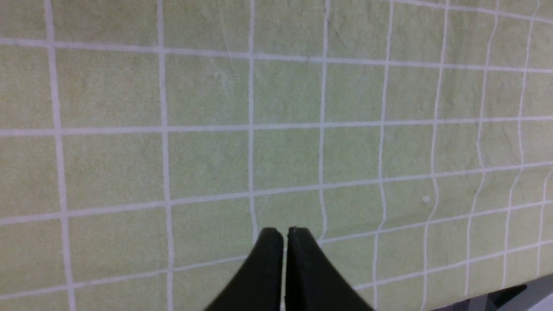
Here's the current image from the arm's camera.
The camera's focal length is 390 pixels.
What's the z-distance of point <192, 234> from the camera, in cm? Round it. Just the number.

21

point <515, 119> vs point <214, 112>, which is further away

point <515, 119>

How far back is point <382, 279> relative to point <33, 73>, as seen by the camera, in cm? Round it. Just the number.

11

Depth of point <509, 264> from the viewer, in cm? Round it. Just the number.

35

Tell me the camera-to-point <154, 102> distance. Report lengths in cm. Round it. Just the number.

20

